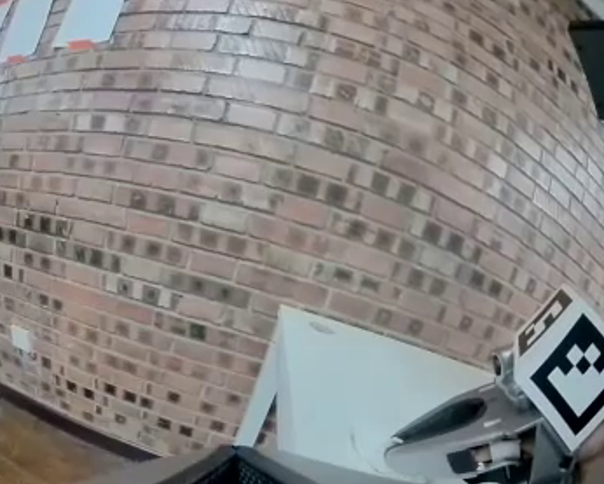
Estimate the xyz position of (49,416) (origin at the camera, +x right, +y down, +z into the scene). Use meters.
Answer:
(-0.946, 0.624, 0.549)

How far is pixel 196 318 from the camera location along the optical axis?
24.37 inches

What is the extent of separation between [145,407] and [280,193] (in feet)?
2.477

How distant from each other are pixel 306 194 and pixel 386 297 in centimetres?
32.1

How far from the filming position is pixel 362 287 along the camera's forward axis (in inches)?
26.18

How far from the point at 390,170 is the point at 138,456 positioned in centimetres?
119.2

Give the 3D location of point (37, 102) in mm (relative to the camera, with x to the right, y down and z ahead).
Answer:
(-723, -489, 532)

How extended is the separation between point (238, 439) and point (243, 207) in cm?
65.2

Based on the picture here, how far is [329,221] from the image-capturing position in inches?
25.44

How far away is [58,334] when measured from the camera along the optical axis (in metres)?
0.566

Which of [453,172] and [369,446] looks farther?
[453,172]

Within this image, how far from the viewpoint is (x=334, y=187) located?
0.644 metres

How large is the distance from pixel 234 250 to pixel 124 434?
765 mm

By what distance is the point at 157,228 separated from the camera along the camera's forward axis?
598mm

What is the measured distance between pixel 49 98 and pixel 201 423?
110.6cm

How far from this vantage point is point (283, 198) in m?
0.631

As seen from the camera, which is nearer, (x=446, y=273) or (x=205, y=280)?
(x=205, y=280)

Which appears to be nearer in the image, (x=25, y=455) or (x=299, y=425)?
(x=299, y=425)

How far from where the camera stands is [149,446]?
614 mm

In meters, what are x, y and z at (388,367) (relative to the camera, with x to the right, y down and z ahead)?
(0.174, 0.227, 0.467)

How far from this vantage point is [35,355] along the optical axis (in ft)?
1.811
